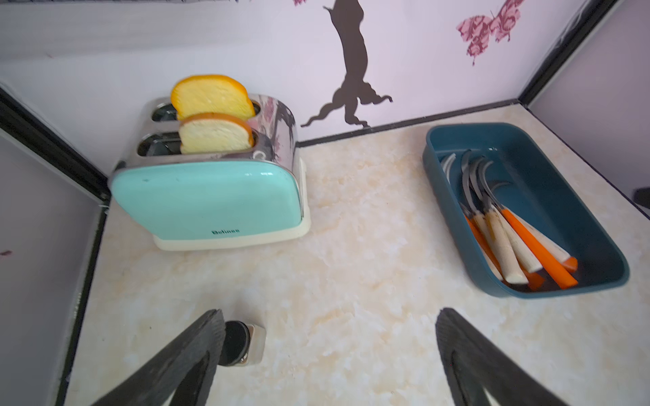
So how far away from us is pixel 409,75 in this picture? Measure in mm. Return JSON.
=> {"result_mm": 556}
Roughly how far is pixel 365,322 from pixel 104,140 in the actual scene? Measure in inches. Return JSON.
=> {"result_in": 22.6}
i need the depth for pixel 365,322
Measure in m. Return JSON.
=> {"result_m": 0.365}
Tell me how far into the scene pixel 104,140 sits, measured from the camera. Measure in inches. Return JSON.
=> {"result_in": 17.3}
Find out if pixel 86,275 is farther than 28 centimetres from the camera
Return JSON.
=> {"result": true}
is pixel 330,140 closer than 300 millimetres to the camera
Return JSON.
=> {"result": false}
